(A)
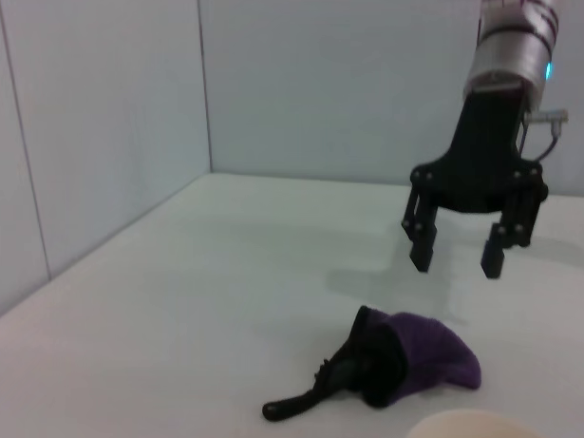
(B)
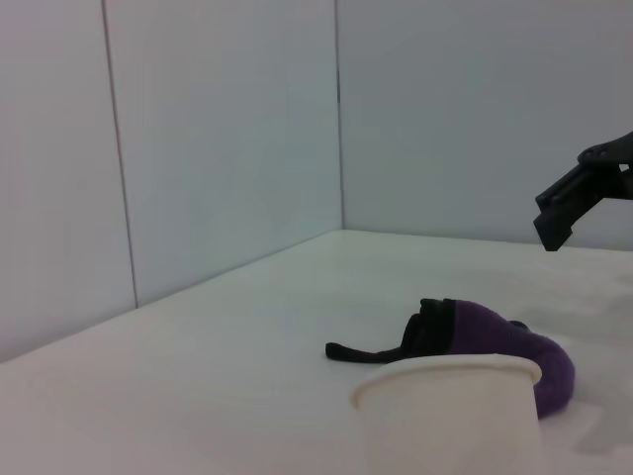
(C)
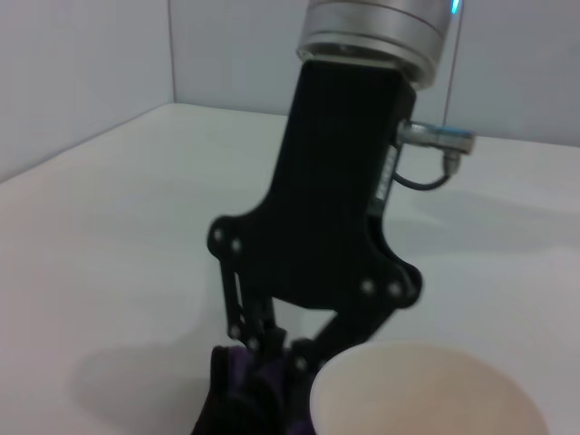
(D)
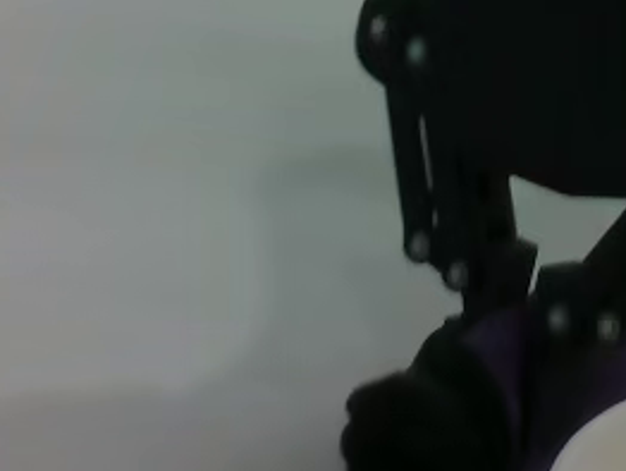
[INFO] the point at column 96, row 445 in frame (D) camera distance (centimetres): 34.6
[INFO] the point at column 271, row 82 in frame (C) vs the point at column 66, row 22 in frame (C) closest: point at column 66, row 22 in frame (C)
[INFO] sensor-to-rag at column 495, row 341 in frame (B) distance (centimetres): 37.5
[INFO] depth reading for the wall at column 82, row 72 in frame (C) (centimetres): 61.7
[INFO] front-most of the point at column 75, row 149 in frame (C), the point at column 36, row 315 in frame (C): point at column 36, row 315 in frame (C)
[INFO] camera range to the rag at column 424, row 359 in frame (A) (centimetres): 42.6
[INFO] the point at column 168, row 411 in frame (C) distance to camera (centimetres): 27.9
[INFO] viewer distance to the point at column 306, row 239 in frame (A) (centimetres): 68.2
